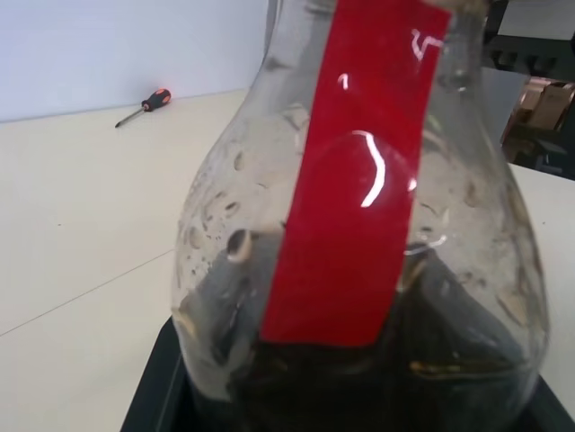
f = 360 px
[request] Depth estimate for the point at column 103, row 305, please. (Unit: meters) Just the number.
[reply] 0.24
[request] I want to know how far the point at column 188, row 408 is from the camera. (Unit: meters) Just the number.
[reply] 0.06
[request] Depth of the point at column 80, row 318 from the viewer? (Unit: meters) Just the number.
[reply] 0.23
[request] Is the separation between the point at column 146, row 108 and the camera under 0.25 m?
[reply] No
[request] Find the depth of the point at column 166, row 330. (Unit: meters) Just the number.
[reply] 0.07
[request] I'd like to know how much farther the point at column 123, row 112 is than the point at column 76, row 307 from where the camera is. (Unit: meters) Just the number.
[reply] 0.36
